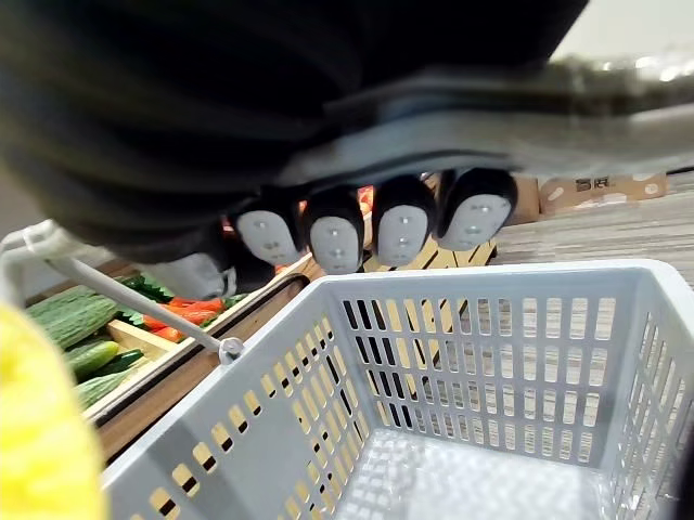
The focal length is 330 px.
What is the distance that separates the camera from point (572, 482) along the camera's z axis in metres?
0.272

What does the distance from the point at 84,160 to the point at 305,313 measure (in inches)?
9.50

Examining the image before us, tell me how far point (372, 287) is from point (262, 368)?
117 mm

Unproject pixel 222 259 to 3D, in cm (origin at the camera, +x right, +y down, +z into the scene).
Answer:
(-3.2, -0.4, 9.1)

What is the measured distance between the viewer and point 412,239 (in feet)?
0.297

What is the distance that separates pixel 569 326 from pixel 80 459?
11.06 inches

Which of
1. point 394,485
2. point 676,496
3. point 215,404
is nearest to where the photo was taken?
point 676,496

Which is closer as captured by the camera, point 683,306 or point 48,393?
point 48,393

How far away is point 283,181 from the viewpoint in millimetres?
72

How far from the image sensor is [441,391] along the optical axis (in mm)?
312

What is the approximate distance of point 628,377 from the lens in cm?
22.2

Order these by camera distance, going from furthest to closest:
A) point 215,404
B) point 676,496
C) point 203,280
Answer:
point 215,404 → point 676,496 → point 203,280

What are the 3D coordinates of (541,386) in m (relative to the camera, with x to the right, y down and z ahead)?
(0.166, 0.093, 0.267)

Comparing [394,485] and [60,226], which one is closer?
[60,226]

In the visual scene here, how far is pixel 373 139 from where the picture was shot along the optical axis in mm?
65

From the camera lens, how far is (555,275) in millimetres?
228

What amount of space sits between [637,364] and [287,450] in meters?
0.254

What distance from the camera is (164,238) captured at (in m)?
0.072

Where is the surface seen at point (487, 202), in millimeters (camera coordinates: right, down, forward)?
(35, -17, 78)

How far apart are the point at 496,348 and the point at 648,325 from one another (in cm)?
9.9

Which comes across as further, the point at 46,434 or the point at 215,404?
the point at 215,404

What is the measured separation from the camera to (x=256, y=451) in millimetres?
239

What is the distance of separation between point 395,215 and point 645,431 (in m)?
0.227
